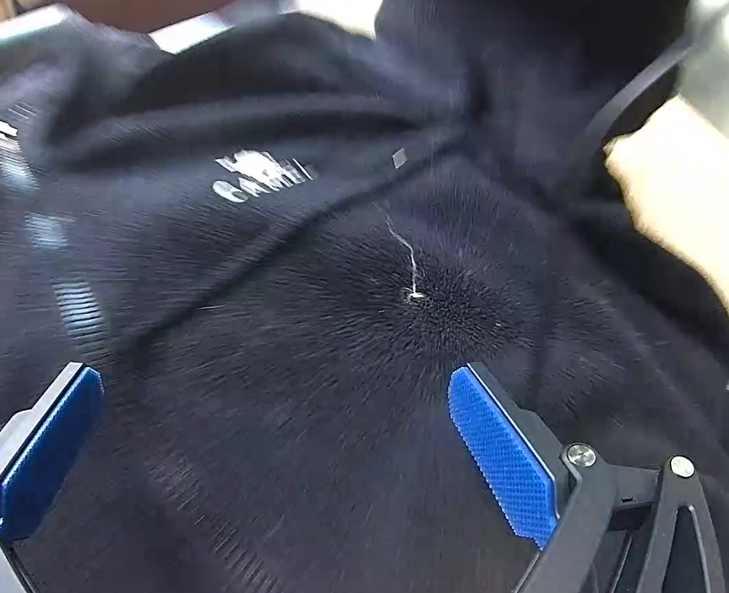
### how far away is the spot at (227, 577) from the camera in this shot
10.6 cm

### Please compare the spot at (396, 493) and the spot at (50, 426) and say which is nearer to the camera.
the spot at (50, 426)

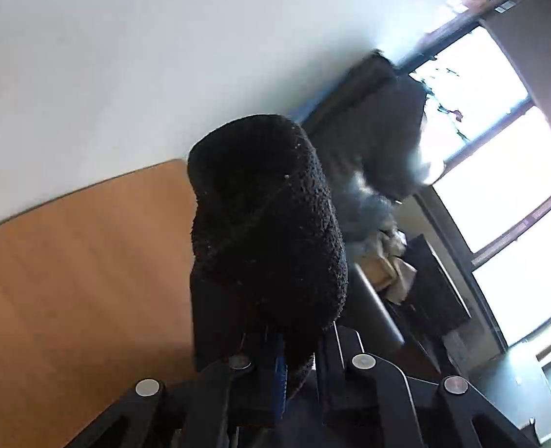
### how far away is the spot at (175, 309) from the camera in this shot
26.6 cm

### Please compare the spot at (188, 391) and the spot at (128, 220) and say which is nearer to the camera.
the spot at (188, 391)

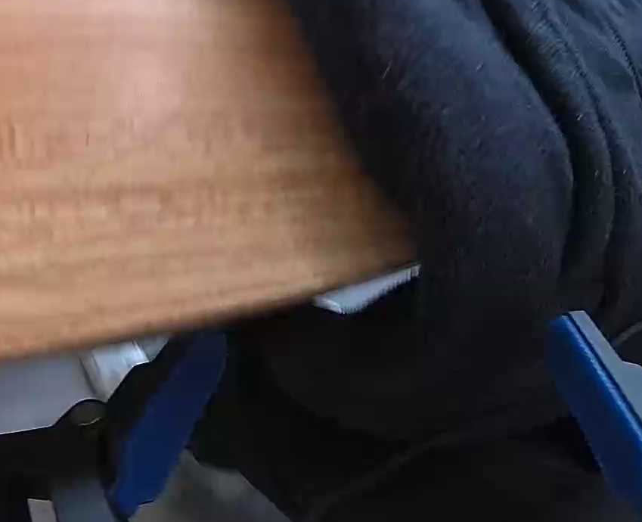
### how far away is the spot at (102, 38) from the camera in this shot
7.3 cm

